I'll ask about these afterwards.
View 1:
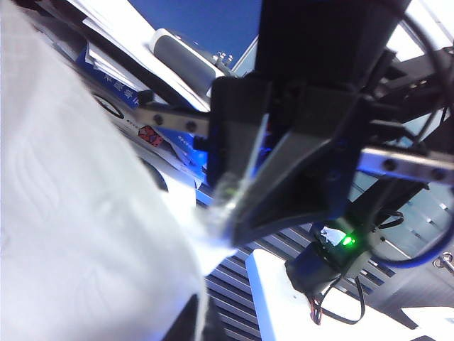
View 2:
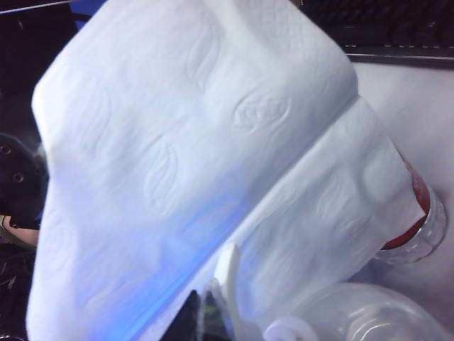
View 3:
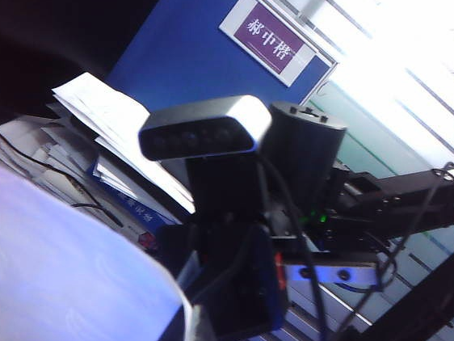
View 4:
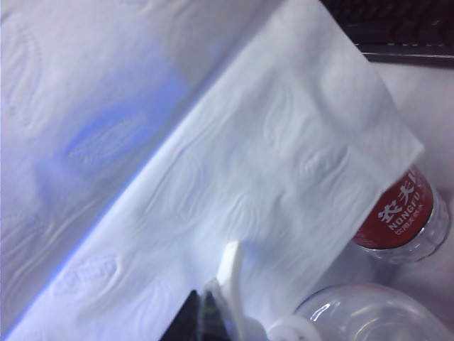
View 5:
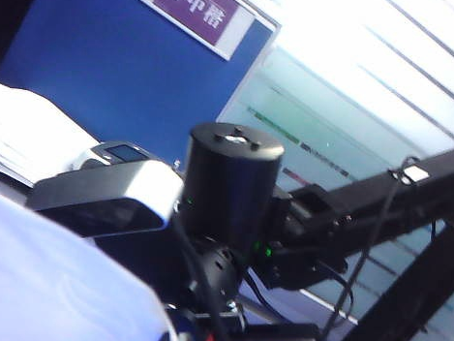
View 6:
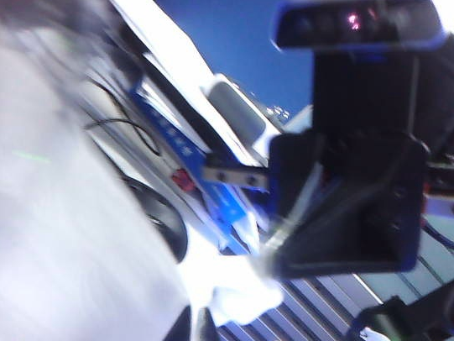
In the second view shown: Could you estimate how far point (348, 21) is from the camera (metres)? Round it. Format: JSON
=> {"answer_m": 0.35}
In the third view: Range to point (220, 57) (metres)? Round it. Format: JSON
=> {"answer_m": 0.71}
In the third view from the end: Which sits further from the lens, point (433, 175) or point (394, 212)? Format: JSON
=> {"answer": "point (433, 175)"}
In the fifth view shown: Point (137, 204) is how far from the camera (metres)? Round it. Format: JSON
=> {"answer_m": 0.18}
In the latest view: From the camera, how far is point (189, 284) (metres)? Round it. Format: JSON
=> {"answer_m": 0.41}
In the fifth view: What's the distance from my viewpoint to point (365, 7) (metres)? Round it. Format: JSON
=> {"answer_m": 0.79}
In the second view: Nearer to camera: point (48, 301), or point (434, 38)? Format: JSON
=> {"answer": "point (48, 301)"}
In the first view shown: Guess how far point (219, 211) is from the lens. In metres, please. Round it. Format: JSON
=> {"answer_m": 0.11}
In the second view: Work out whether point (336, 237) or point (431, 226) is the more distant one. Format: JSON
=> {"answer": "point (431, 226)"}
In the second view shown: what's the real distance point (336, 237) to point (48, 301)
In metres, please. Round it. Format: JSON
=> {"answer_m": 0.12}
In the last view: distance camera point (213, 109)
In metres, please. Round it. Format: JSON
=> {"answer_m": 0.52}
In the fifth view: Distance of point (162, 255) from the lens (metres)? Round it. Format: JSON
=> {"answer_m": 0.22}
